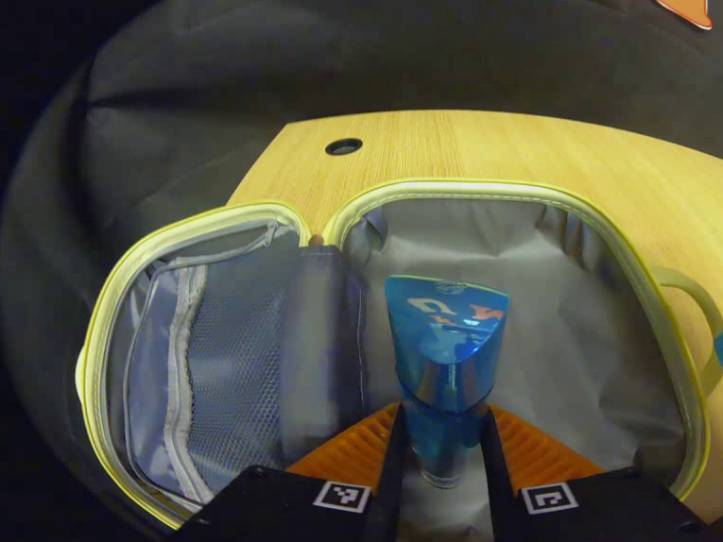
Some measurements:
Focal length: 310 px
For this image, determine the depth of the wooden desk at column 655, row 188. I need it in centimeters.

29.8 centimeters

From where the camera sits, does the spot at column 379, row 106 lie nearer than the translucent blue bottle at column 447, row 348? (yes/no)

No

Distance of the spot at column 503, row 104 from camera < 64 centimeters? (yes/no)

Yes

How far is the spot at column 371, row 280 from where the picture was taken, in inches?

10.1 inches

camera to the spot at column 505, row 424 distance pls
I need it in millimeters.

104 millimeters

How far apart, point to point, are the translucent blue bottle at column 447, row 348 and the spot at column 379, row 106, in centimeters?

52.2 centimeters

